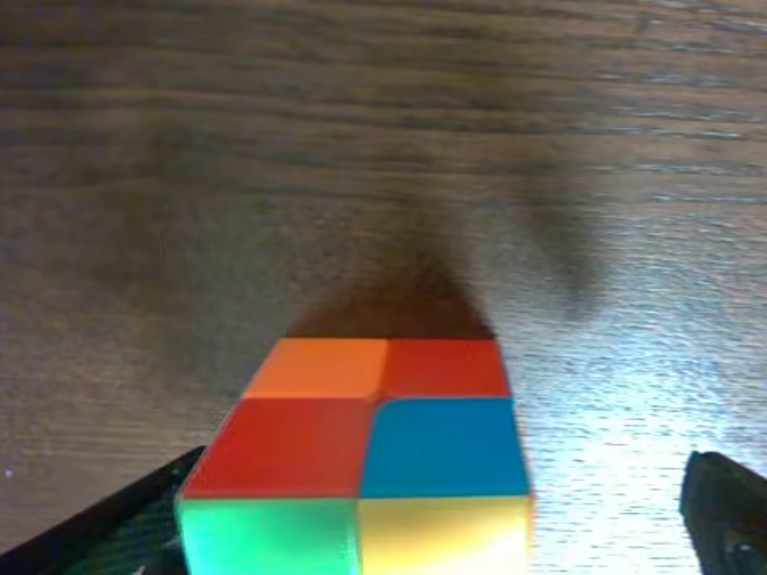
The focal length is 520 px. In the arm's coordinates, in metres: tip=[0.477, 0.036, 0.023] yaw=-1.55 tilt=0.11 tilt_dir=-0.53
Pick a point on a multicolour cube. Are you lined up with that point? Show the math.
Multicolour cube: at (360, 479)
Going straight down, the gripper lands at: (459, 475)
Error right in the image ≈ -0.015 m
Error up in the image ≈ 0.014 m
Image right, in the arm's axes = (cos(yaw), sin(yaw)) = (cos(-1.55), sin(-1.55)) = (0.021, -1.000)
Image up, in the arm's axes = (-sin(yaw), cos(yaw)) = (1.000, 0.021)
Move = error right × image right + error up × image up = -0.015 × (0.021, -1.000) + 0.014 × (1.000, 0.021) = (0.014, 0.015) m
Target = tip + move = (0.477, 0.036) + (0.014, 0.015) = (0.491, 0.051) m
Distance to move = √(0.014² + 0.015²) = 0.021 m
Lined up (within 0.02 m)? 0.021 ≥ 0.02, so no
